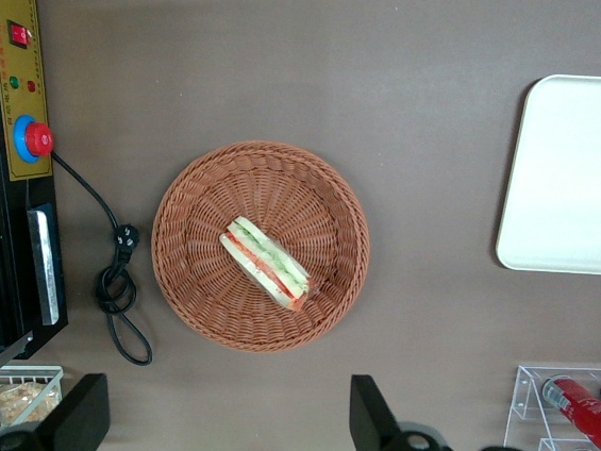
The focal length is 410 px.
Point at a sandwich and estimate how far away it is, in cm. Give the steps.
Position in the image: (266, 263)
Endpoints: (252, 279), (282, 249)
Apparent span = sqrt((282 - 252)**2 + (279 - 249)**2) = 42 px
True span ~ 5.4 cm
Distance = focal length * true span / apparent span = 410 * 5.4 / 42 = 52.7 cm
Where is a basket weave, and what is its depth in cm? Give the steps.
Position in the image: (276, 184)
Endpoints: (152, 246), (368, 246)
Apparent span = 368 - 152 = 216 px
True span ~ 28.9 cm
Distance = focal length * true span / apparent span = 410 * 28.9 / 216 = 54.9 cm
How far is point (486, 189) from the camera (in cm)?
58.0
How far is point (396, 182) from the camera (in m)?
0.581
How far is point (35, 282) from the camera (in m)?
0.537
